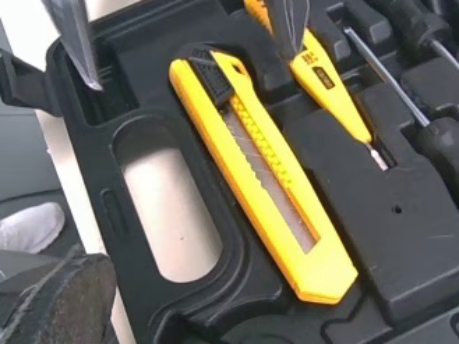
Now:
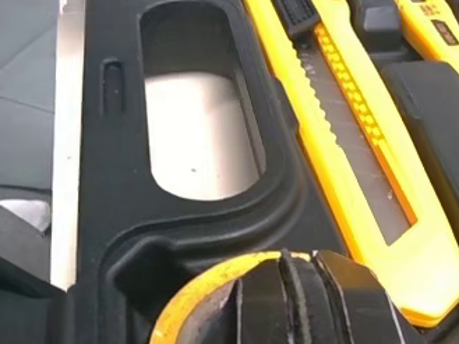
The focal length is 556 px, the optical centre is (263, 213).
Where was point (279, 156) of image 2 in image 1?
[230, 230]
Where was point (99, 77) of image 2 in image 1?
[103, 206]
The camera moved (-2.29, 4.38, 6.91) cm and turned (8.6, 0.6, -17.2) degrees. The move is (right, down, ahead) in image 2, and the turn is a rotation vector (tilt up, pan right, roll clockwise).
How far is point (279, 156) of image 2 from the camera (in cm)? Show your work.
Match in image 1: (230, 230)
Lens distortion: small
With the camera's turn undone = (230, 230) rotated by (-8.6, -0.6, 17.2) degrees = (208, 302)
Shift in y = 302 - 156 = 146 px
Pixels from centre = 302 - 213 = 89 px
Depth = (focal length * move down - pixels from centre * move ahead) / shift = (556 * 4.38 - 89 * 6.91) / 146 = (2435.28 - 614.99) / 146 = 1820.29 / 146 = 12.5 cm
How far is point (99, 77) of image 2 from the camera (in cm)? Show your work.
Match in image 1: (103, 206)
Lens distortion: small
With the camera's turn undone = (103, 206) rotated by (-8.6, -0.6, 17.2) degrees = (93, 240)
Shift in y = 240 - 77 = 163 px
Pixels from centre = 240 - 213 = 27 px
Depth = (focal length * move down - pixels from centre * move ahead) / shift = (556 * 4.38 - 27 * 6.91) / 163 = (2435.28 - 186.57) / 163 = 2248.71 / 163 = 13.8 cm
